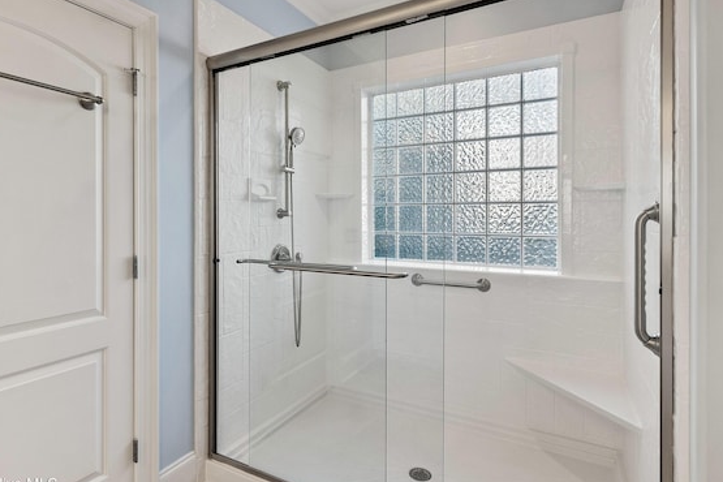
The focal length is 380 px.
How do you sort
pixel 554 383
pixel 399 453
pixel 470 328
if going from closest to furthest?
1. pixel 399 453
2. pixel 554 383
3. pixel 470 328

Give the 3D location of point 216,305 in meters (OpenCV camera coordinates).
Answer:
(-0.68, 0.30, 1.80)

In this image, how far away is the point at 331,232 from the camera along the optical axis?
1.53 m

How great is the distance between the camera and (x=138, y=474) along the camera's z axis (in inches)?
59.4

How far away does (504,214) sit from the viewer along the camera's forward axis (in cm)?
222

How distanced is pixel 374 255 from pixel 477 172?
1.12m

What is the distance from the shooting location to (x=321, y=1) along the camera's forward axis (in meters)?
2.44

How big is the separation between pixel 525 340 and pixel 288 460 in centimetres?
135

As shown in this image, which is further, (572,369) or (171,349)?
(572,369)

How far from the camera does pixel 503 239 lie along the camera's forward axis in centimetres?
223

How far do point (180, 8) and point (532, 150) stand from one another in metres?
1.88

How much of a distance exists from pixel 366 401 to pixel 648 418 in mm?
991

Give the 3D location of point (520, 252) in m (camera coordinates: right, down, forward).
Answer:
(0.91, 0.06, 2.19)

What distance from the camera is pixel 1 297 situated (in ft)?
3.72

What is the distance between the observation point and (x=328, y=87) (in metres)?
1.50

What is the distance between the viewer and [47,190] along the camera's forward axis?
48.1 inches

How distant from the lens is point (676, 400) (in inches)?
38.1

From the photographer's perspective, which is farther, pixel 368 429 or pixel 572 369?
pixel 572 369

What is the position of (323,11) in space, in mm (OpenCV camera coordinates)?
(-256, -1555, 2529)

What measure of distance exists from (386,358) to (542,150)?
1.45 m

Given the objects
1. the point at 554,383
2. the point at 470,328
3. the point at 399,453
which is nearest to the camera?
the point at 399,453

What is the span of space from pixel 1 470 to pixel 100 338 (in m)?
0.43

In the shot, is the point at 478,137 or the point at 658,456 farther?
the point at 478,137
